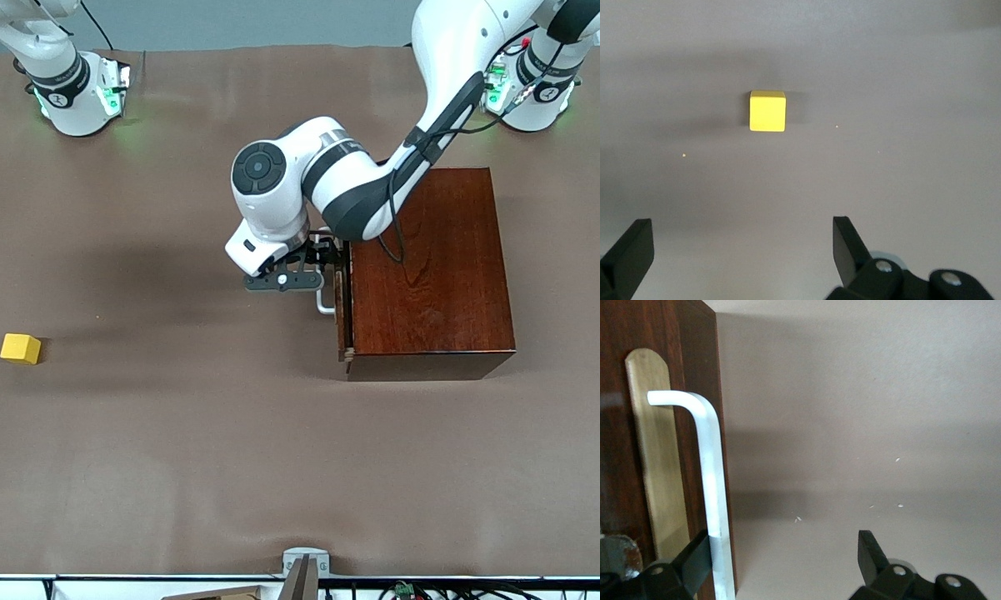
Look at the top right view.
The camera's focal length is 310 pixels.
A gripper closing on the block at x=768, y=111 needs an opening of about 53 millimetres.
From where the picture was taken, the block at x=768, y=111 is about 424 millimetres away.
